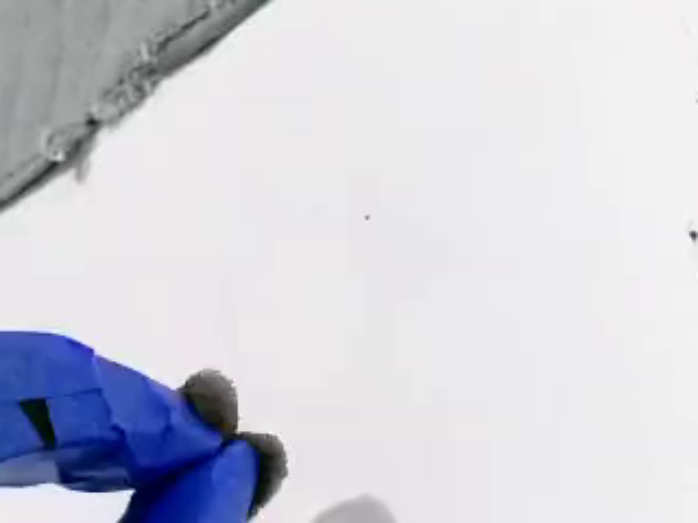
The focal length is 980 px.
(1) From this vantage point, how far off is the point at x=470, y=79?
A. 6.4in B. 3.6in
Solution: A
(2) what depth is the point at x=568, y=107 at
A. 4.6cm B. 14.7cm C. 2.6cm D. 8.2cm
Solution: B
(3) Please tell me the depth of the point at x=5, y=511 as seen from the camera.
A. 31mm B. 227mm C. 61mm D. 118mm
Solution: B
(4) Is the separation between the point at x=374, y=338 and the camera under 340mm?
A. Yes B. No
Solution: A
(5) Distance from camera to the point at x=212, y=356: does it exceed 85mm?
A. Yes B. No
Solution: A
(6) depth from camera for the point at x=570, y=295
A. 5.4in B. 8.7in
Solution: A
